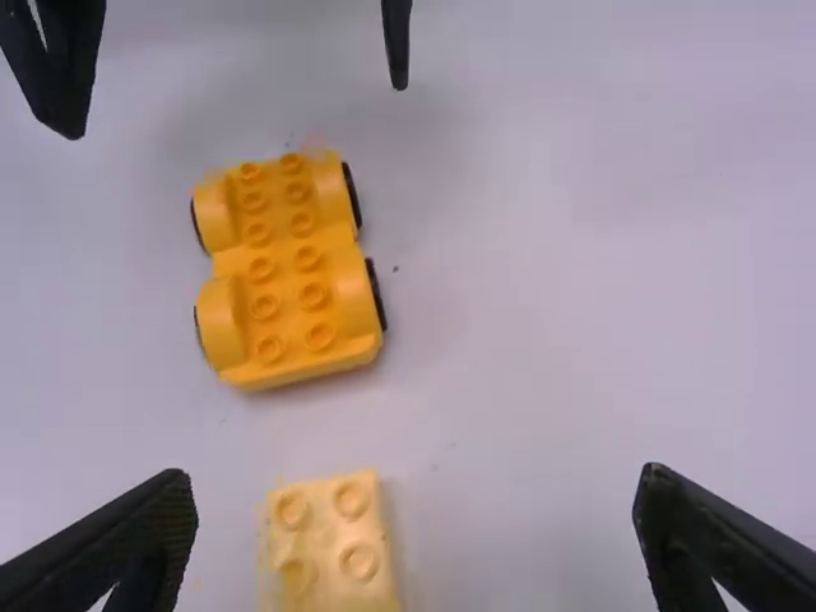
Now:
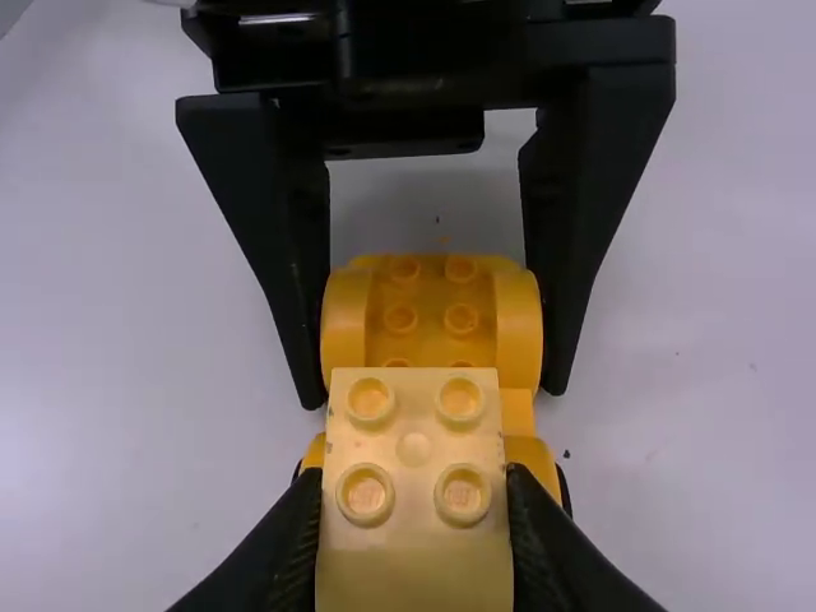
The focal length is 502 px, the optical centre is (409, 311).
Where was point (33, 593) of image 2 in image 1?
[40, 444]
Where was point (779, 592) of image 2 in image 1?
[538, 317]
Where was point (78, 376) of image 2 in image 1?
[34, 309]
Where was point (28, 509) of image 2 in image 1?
[19, 398]
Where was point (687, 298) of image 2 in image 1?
[473, 164]
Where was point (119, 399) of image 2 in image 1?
[71, 316]
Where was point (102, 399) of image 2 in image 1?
[58, 319]
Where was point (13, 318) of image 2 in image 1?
out of view
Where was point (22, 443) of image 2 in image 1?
[1, 361]
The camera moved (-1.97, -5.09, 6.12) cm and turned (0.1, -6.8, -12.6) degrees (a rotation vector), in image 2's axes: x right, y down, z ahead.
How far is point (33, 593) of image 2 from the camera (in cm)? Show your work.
Same point in image 1: (40, 444)
Lens distortion: small
Without the rotation = (40, 444) rotated by (-0.1, 6.8, 12.6) degrees = (106, 364)
Disparity in y = 364 - 593 = -229 px
Pixels from centre = 364 - 311 = 53 px
Depth = (focal length * move down - pixels from centre * move ahead) / disparity = (502 * (-5.09) - 53 * 6.12) / (-229) = (-2555.18 - 324.36) / (-229) = -2879.54 / (-229) = 12.6 cm
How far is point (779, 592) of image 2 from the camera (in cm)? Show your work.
Same point in image 1: (538, 317)
Lens distortion: small
Without the rotation = (538, 317) rotated by (-0.1, 6.8, 12.6) degrees = (599, 354)
Disparity in y = 354 - 592 = -238 px
Pixels from centre = 354 - 311 = 43 px
Depth = (focal length * move down - pixels from centre * move ahead) / disparity = (502 * (-5.09) - 43 * 6.12) / (-238) = (-2555.18 - 263.16) / (-238) = -2818.34 / (-238) = 11.8 cm
